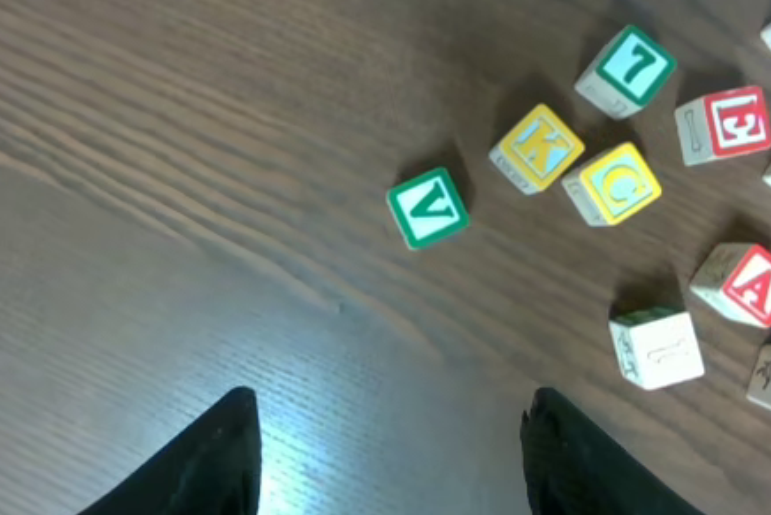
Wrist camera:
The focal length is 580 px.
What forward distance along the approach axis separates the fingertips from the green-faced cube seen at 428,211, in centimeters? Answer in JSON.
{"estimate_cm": 17.0}
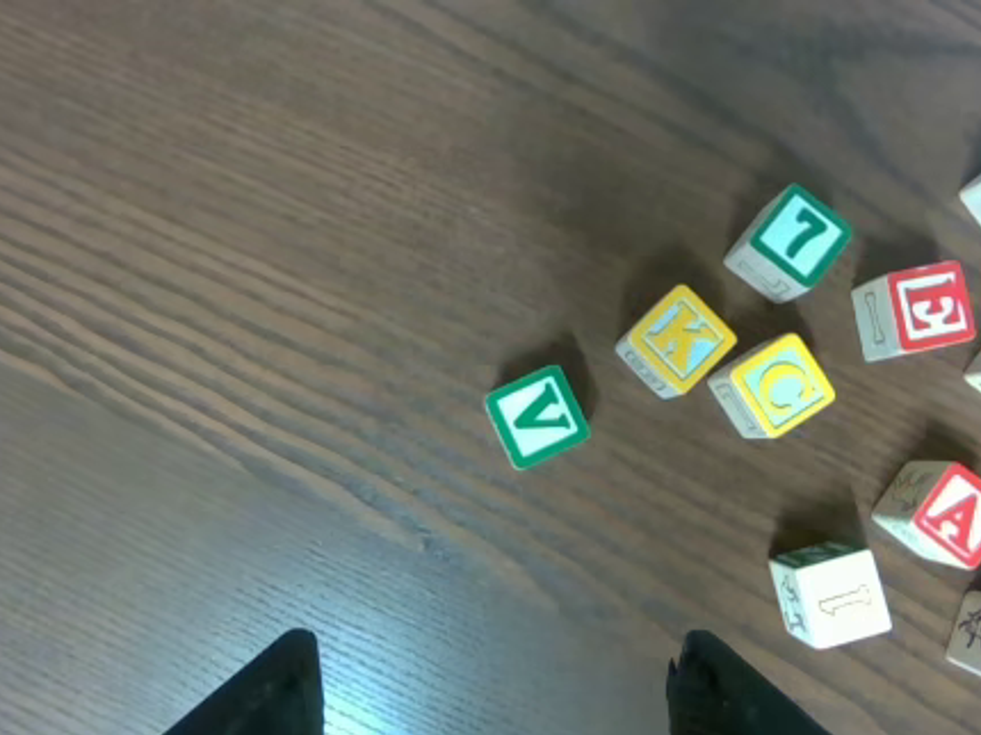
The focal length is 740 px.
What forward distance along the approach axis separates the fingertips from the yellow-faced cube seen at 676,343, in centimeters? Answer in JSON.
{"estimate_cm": 18.4}
